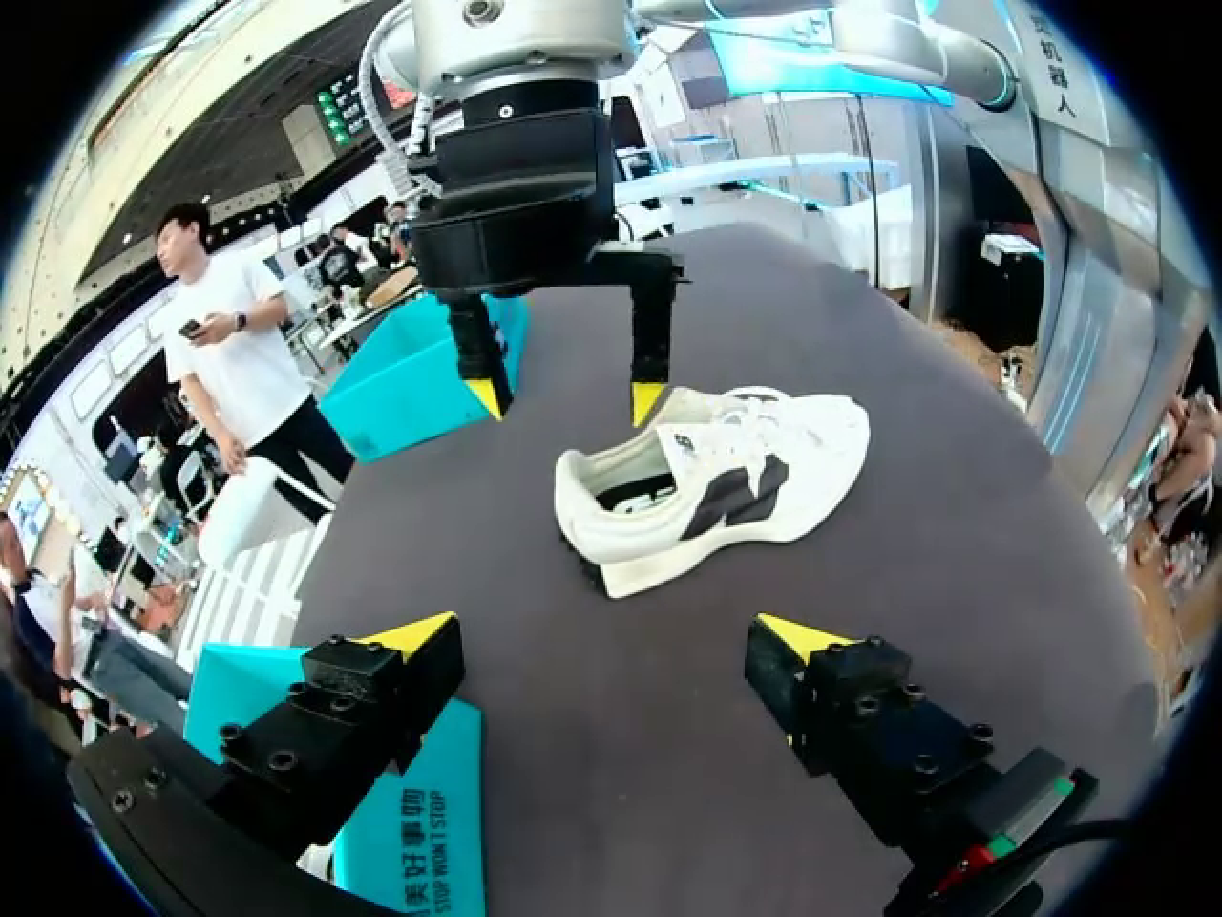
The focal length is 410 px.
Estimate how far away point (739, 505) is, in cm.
28.8
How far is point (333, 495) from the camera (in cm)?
216.0
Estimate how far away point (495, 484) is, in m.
0.473
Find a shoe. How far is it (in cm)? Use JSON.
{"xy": [736, 467], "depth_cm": 27.6}
